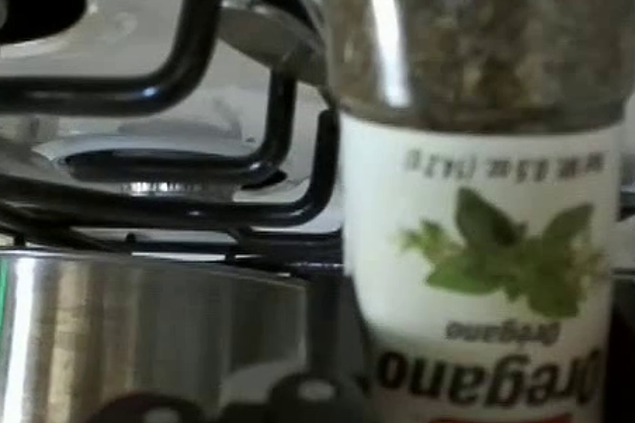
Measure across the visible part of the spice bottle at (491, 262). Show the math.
Physical span ≈ 3.6 cm
Opposite edges: (346, 262), (607, 262)
Apparent span = 607 - 346 = 261 px
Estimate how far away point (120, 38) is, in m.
0.279
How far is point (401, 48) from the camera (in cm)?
13.0
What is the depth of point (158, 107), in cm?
17.5
